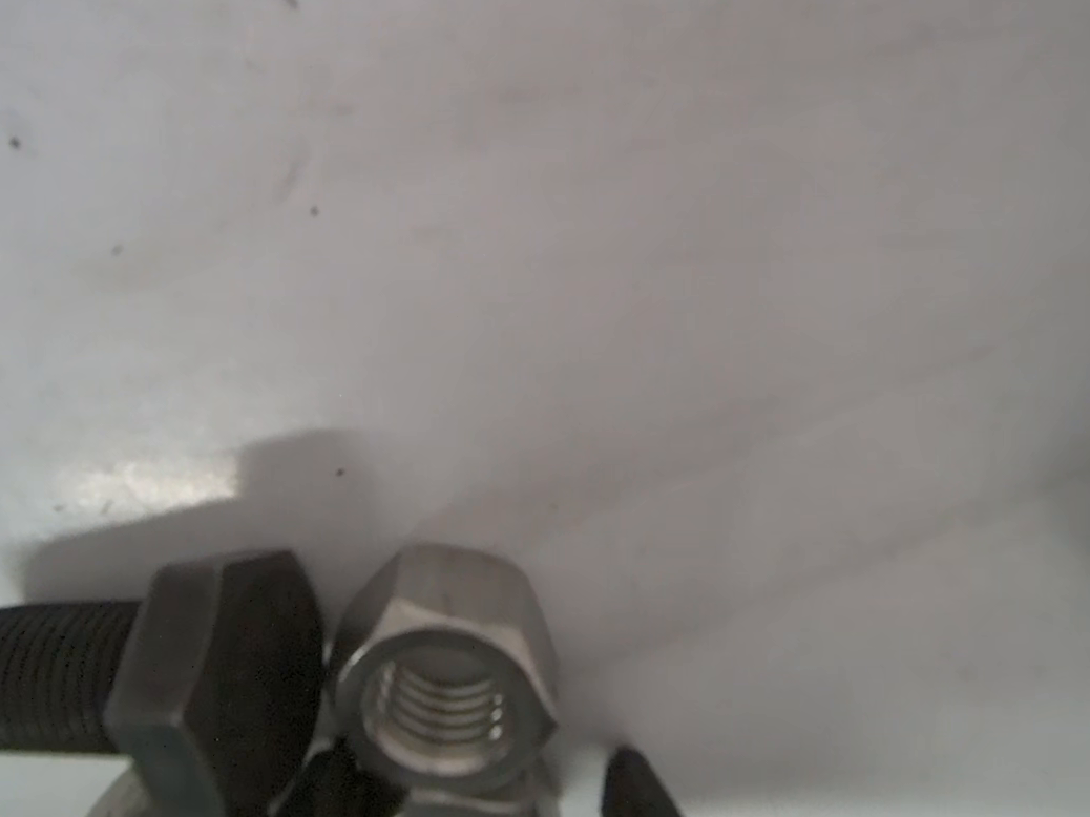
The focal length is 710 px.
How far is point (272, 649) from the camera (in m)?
0.075
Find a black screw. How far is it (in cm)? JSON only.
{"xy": [32, 665], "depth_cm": 7.7}
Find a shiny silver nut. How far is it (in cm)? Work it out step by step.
Position in the image: (445, 669)
Edge pixels: (331, 657), (556, 676)
Size in pixels = sqrt((556 - 331)^2 + (676 - 657)^2) = 226 px
Actual size ≈ 2.5 cm
Depth = focal length * actual size / size in pixels = 710 * 2.5 / 226 = 7.9 cm
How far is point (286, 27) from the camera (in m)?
0.064
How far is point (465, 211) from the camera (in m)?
0.069
